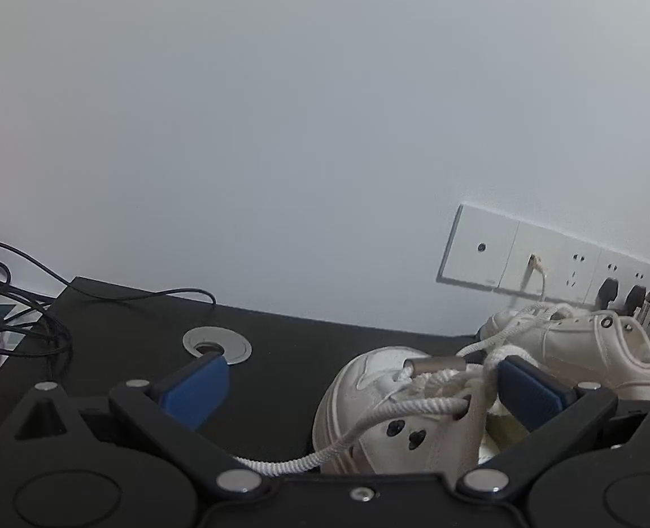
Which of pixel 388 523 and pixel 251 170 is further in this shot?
pixel 251 170

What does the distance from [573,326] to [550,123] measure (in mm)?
264

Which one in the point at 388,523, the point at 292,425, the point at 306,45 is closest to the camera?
the point at 388,523

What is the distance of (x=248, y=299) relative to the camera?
44.6 centimetres

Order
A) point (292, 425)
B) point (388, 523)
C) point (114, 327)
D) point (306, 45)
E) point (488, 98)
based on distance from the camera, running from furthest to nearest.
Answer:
point (488, 98)
point (306, 45)
point (114, 327)
point (292, 425)
point (388, 523)

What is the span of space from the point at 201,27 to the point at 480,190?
0.35 meters

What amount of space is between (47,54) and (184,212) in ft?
0.78

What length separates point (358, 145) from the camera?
42.2 centimetres

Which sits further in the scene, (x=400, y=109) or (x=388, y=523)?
(x=400, y=109)

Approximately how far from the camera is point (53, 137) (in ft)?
1.17

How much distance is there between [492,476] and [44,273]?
474 millimetres

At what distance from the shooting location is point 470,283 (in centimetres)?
49.7

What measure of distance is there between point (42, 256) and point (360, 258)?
1.174ft

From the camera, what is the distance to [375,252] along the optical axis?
1.512 feet

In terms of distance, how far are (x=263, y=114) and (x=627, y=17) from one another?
0.55m

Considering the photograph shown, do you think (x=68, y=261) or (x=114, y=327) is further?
(x=68, y=261)

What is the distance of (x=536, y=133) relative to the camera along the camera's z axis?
0.45 meters

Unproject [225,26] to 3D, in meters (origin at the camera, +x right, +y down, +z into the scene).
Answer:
(-0.103, -0.231, 0.359)

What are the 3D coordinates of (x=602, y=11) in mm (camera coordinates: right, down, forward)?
(381, -357, 415)

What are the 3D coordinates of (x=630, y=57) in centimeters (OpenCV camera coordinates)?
(44.3, -30.7, 44.4)

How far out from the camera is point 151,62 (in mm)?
357

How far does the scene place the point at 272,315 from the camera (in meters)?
0.43

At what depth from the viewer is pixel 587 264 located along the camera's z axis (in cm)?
52.2
